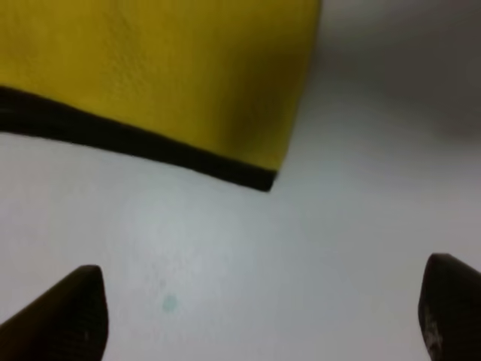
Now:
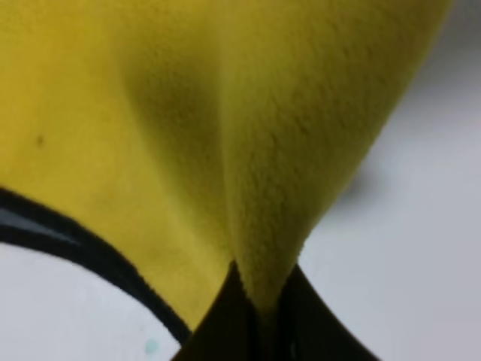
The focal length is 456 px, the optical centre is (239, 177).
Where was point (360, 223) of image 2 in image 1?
[388, 186]
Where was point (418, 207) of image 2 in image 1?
[450, 174]
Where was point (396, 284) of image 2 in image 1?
[420, 255]
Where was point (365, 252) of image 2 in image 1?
[391, 217]
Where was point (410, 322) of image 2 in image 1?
hidden
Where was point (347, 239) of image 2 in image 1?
[374, 202]
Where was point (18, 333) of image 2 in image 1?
[32, 272]
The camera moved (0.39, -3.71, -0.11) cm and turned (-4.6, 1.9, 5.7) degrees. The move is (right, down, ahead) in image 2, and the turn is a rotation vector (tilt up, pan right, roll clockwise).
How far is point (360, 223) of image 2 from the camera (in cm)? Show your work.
In image 1: (388, 186)
Lens distortion: small
Without the rotation = (388, 186) rotated by (4.6, -1.9, -5.7) degrees = (370, 136)
Shift in y = 136 - 223 = -87 px
Pixels from centre = 136 - 177 = -41 px
Depth = (focal length · move down - pixels from centre · move ahead) / shift = (456 · (-3.71) - (-41) · (-0.11)) / (-87) = (-1691.76 - 4.51) / (-87) = -1696.27 / (-87) = 19.5 cm
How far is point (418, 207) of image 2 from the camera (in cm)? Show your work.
In image 1: (450, 174)
Lens distortion: small
Without the rotation = (450, 174) rotated by (4.6, -1.9, -5.7) degrees = (430, 118)
Shift in y = 118 - 207 = -89 px
Pixels from centre = 118 - 177 = -59 px
Depth = (focal length · move down - pixels from centre · move ahead) / shift = (456 · (-3.71) - (-59) · (-0.11)) / (-89) = (-1691.76 - 6.49) / (-89) = -1698.25 / (-89) = 19.1 cm
